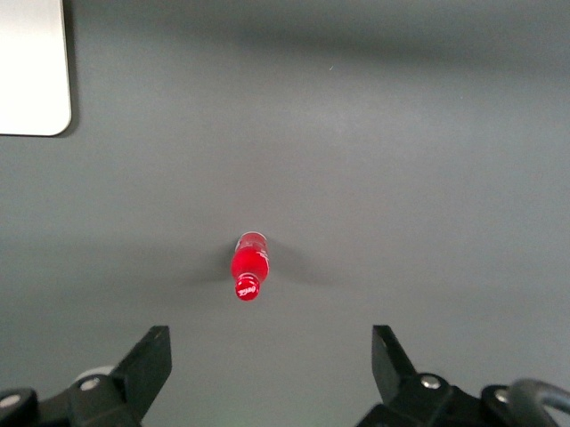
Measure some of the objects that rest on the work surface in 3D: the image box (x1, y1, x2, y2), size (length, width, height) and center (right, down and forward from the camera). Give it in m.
1. red bottle: [231, 232, 269, 301]; [0.047, 0.047, 0.178]; [-0.047, 0.060, 0.488] m

